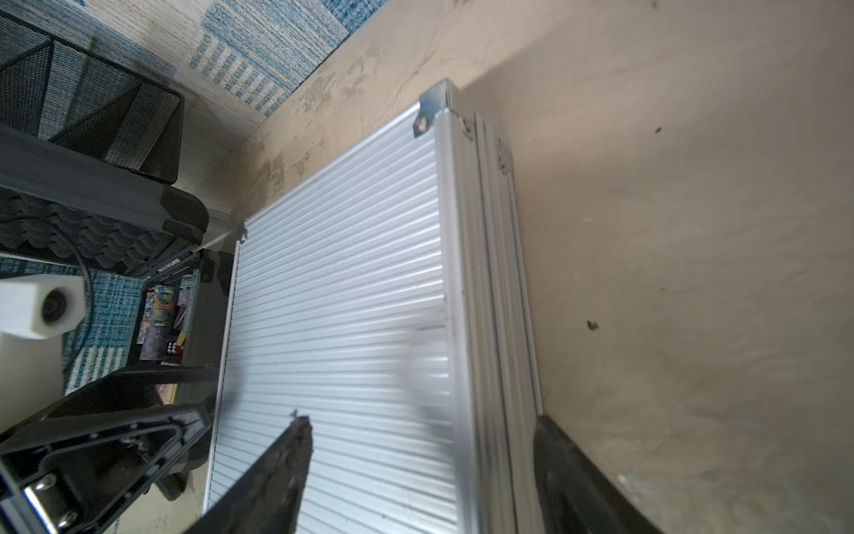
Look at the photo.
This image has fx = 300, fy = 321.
Next target the ribbed silver case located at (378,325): what gripper-frame move gets the fingertips there? Measure in mm. Reply in plain English.
To get to the ribbed silver case: 20 millimetres left, 7 millimetres up and 43 millimetres forward.

